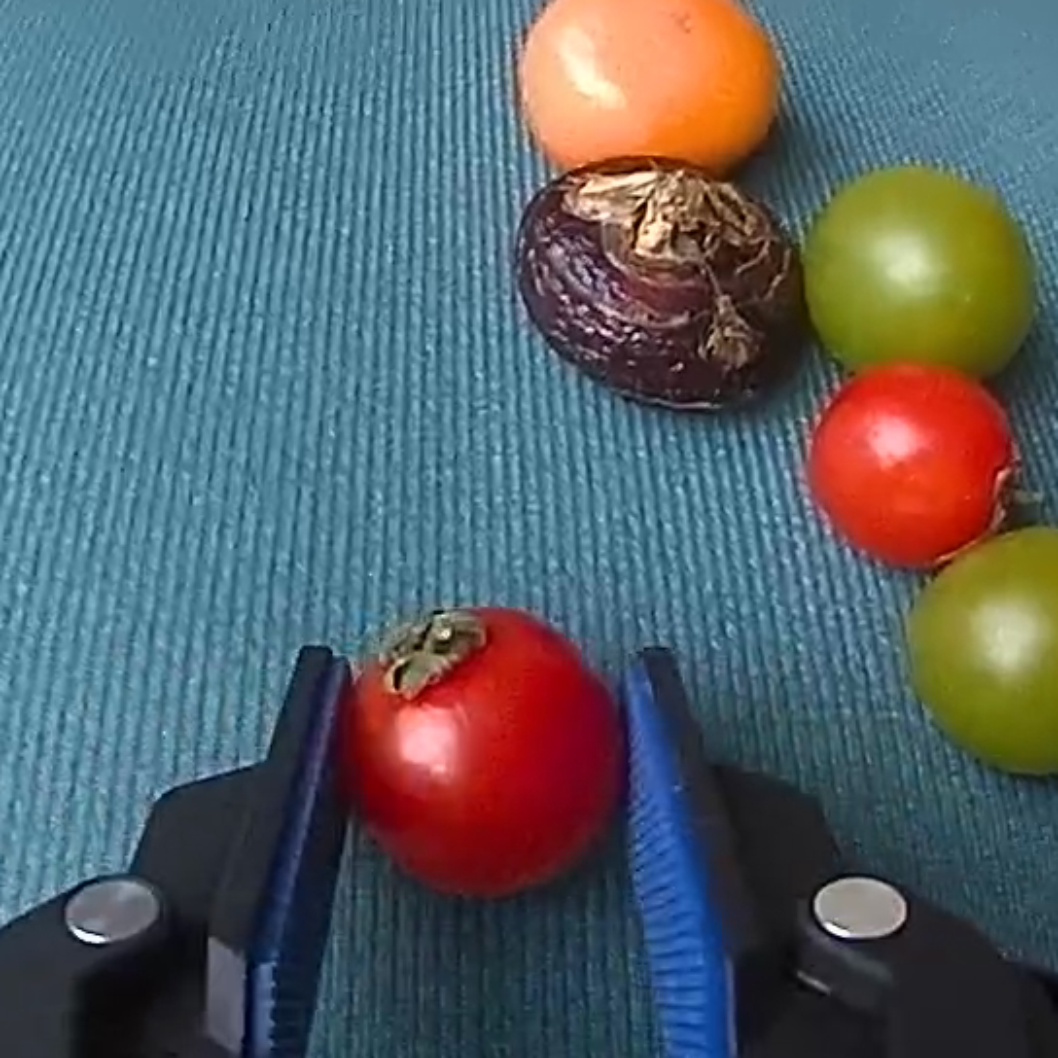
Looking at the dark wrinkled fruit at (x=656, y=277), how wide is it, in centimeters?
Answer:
4.3 centimeters.
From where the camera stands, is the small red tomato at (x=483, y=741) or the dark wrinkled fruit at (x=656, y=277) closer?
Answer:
The small red tomato.
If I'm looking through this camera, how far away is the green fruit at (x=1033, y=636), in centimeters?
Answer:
12.3 centimeters.
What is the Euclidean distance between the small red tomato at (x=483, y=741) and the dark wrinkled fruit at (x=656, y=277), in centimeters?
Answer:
7.4 centimeters.
